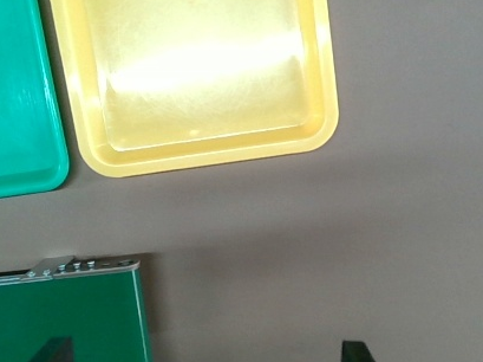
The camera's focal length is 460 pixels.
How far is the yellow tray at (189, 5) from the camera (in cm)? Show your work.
True span ~ 26.3 cm
Edge pixels: (58, 40), (326, 10)
Apparent span = sqrt((326 - 58)**2 + (40 - 10)**2) = 270 px
Distance from the camera = focal length * true span / apparent span = 460 * 26.3 / 270 = 44.8 cm
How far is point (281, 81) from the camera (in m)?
0.477
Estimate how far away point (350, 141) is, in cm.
48.8
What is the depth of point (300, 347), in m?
0.524
